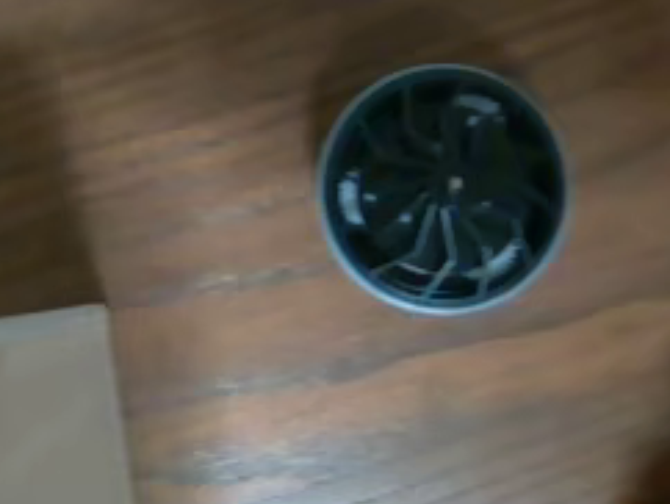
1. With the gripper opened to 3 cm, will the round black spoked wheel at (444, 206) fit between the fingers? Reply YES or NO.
NO
